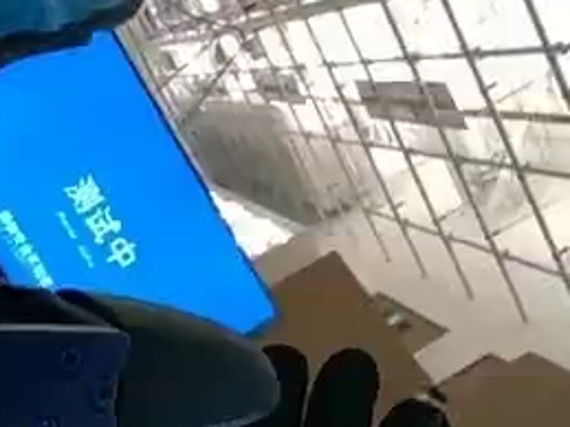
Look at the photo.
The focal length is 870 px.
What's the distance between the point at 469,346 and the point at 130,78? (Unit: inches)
138.2 in

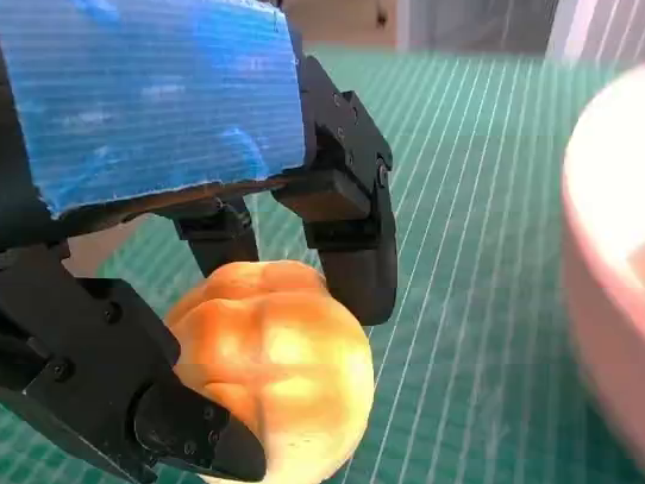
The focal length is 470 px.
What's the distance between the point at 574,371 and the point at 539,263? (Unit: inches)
2.5 in

